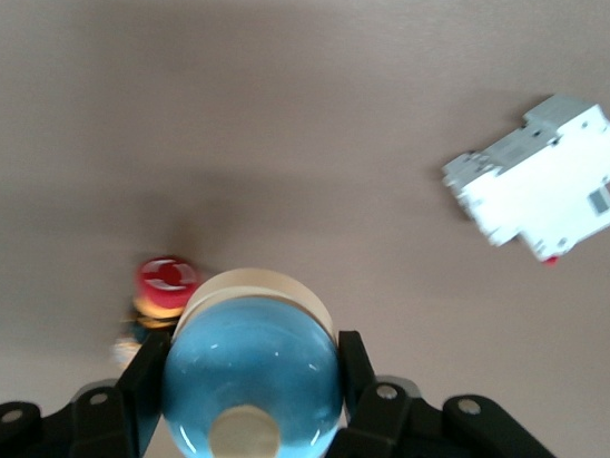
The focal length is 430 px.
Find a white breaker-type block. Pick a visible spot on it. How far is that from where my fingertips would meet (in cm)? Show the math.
Where the fingertips would meet: at (253, 349), depth ≈ 16.4 cm
White breaker-type block: at (538, 192), depth ≈ 22.3 cm
Forward = object depth − fingertip depth = 22.3 − 16.4 = 5.9 cm
Right of the fingertips ≈ 14.4 cm
Down from the fingertips ≈ -6.0 cm
Distance = √(forward² + right² + down²) = √(5.9² + 14.4² + (-6.0)²) = 16.7 cm
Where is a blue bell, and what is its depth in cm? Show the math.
Position in the image: (252, 341)
Opposite edges: (165, 363), (338, 363)
Span in the image = 338 − 165 = 173 px
Actual span ≈ 5.4 cm
Depth = focal length × actual span / span in the image = 430 × 5.4 / 173 = 13.4 cm
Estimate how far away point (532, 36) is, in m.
0.226
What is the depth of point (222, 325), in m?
0.128
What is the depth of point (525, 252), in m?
0.274
